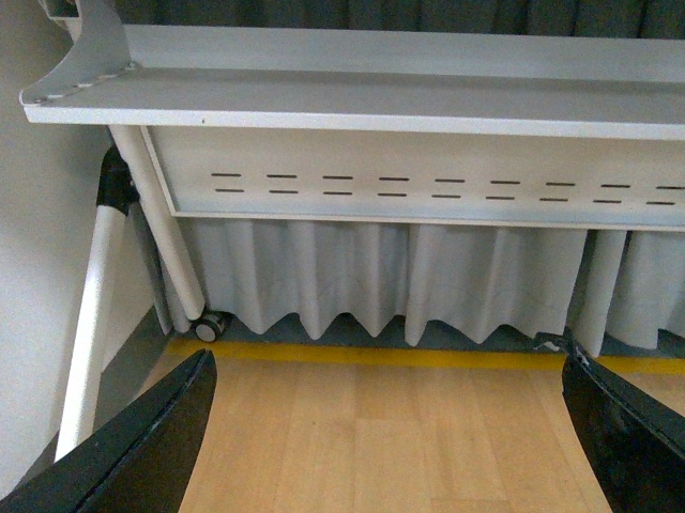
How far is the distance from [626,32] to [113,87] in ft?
2.518

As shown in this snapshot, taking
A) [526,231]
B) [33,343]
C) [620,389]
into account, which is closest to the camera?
[620,389]

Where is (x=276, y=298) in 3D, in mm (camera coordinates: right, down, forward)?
(-135, 75, 886)

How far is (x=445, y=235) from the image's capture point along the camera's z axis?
0.769 meters

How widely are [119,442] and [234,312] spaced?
2.781ft

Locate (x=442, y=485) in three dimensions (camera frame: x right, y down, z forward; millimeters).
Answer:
(158, 350, 665)

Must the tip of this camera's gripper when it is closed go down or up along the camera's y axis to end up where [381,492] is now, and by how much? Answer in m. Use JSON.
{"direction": "down", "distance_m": 0.335}

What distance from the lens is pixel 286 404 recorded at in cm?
77.8

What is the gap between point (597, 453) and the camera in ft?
0.279

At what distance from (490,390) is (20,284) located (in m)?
0.795

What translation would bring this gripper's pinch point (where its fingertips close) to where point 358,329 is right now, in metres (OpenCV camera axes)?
(0.025, 0.123, 0.818)

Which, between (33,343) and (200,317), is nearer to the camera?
(33,343)

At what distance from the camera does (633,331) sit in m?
0.821

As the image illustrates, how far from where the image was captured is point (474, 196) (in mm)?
690

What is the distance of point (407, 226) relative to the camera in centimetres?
77.9

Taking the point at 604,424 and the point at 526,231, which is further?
the point at 526,231

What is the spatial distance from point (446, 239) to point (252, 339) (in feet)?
1.444

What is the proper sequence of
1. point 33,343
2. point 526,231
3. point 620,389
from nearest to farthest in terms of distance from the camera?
1. point 620,389
2. point 33,343
3. point 526,231

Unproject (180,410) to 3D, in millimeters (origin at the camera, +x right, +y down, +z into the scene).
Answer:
(-31, 29, 82)

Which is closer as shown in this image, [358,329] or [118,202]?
[118,202]

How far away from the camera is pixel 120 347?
755 mm

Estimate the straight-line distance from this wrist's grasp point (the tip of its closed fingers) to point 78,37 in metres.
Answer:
0.605

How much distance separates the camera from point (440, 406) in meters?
0.780

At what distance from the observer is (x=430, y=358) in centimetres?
86.1

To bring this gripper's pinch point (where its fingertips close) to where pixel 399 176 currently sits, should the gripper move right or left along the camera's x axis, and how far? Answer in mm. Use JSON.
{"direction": "right", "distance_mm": 82}

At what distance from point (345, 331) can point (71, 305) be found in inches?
20.26

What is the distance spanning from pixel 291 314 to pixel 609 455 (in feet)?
2.888
